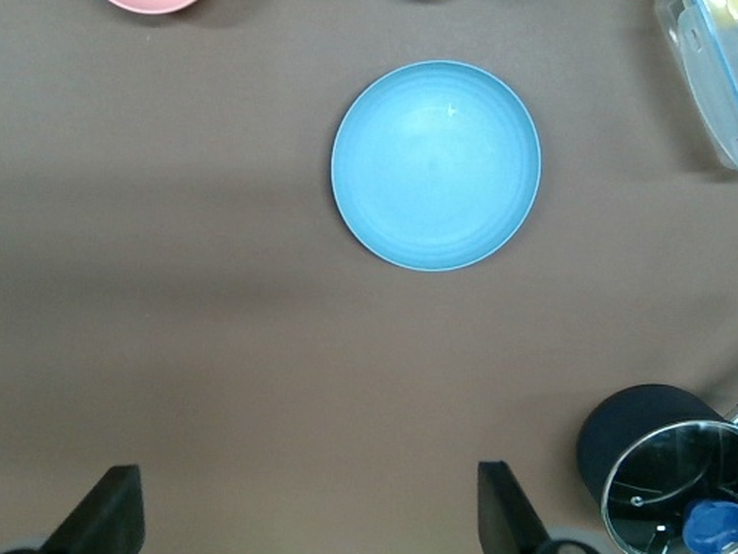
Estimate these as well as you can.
Q1. Between the surface at (522, 12) and the surface at (40, 344), what's the distance, in millimeters? A rough figure will do.
A1. About 592 mm.

Q2. What's the distance to the surface at (40, 344) from the camera position, in millimeters? A rough figure will do.
A2. About 596 mm.

Q3. Estimate how far from the lens the surface at (74, 525) is. (in millimeters) A rough figure will do.
A3. About 117 mm.

Q4. Report the depth value at the surface at (447, 55). (in millimeters) A rough figure will do.
A4. About 536 mm.

Q5. I need to know which of the surface at (439, 394) and the surface at (522, 12) is farther from the camera.
A5. The surface at (439, 394).

